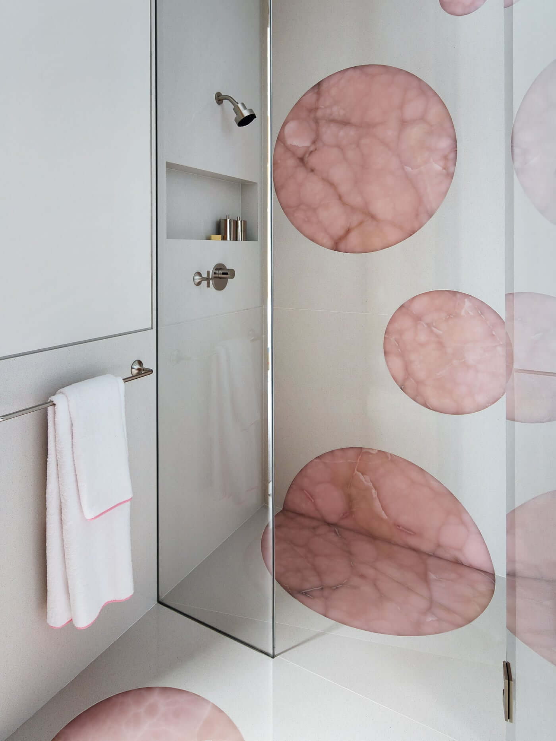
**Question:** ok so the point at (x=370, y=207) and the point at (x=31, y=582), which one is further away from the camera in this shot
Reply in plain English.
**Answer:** The point at (x=370, y=207) is the farther one.

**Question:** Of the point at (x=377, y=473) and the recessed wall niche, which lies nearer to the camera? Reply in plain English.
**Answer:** Should be the recessed wall niche.

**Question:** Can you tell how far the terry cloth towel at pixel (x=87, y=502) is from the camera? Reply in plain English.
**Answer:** Approximately 2.07 m.

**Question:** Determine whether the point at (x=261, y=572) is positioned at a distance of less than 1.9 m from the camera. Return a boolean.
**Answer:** False

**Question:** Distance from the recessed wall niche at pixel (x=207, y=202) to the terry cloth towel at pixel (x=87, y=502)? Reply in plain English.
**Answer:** Roughly 1.07 m.

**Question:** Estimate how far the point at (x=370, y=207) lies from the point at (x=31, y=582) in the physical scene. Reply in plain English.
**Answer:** Straight line: 1.83 m.

